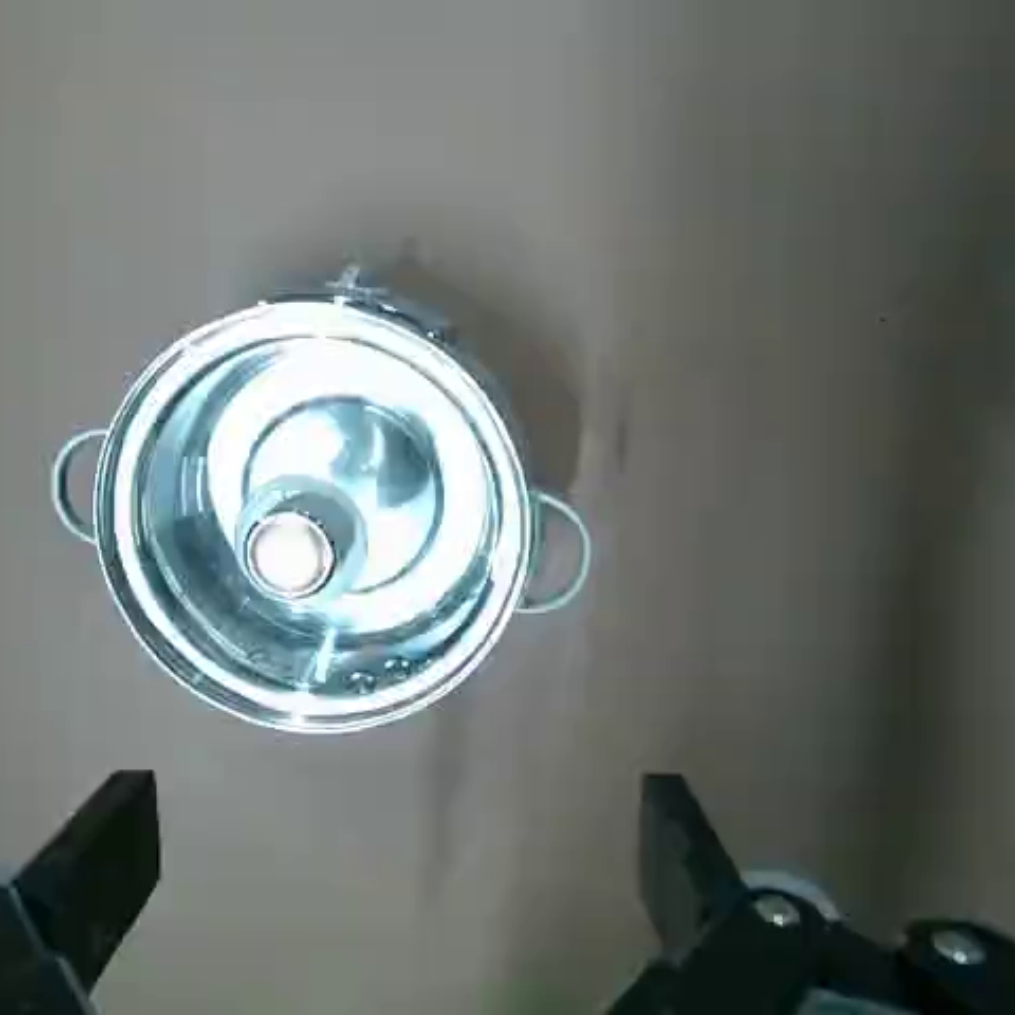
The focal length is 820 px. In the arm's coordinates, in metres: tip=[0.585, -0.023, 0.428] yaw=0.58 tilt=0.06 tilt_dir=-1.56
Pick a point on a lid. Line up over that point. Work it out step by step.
Lid: at (314, 527)
Going straight down, the gripper lands at: (461, 504)
Offset right in the image ≈ -0.069 m
Offset up in the image ≈ 0.003 m
Image right, in the arm's axes = (cos(yaw), sin(yaw)) = (cos(0.58), sin(0.58)) = (0.836, 0.548)
Image up, in the arm's axes = (-sin(yaw), cos(yaw)) = (-0.548, 0.836)
Move = offset right × image right + offset up × image up = -0.069 × (0.836, 0.548) + 0.003 × (-0.548, 0.836) = (-0.059, -0.035) m
New position = tip + move = (0.585, -0.023) + (-0.059, -0.035) = (0.526, -0.058) m
Length of the move = √((-0.059)² + (-0.035)²) = 0.069 m
Already lined up (within 0.02 m)? 0.069 ≥ 0.02, so no
